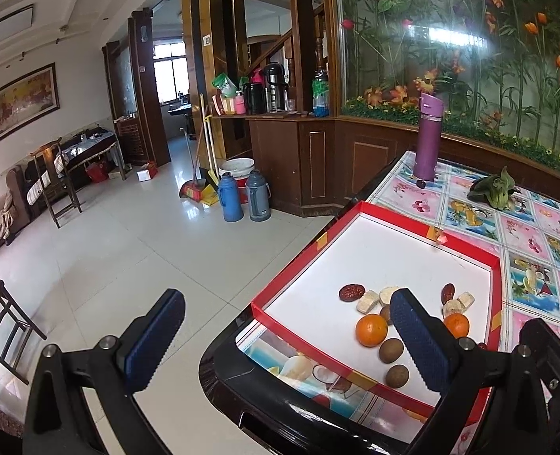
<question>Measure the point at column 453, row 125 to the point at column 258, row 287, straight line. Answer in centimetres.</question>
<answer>147.7 centimetres.</answer>
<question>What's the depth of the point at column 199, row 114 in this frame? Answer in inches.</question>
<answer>75.8 inches.</answer>
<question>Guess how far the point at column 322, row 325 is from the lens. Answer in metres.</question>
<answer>0.243 metres.</answer>
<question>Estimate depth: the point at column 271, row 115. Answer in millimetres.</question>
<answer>1535 millimetres.</answer>
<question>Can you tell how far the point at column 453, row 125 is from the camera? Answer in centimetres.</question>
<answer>105.9 centimetres.</answer>
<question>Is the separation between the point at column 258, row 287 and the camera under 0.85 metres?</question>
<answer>No.</answer>
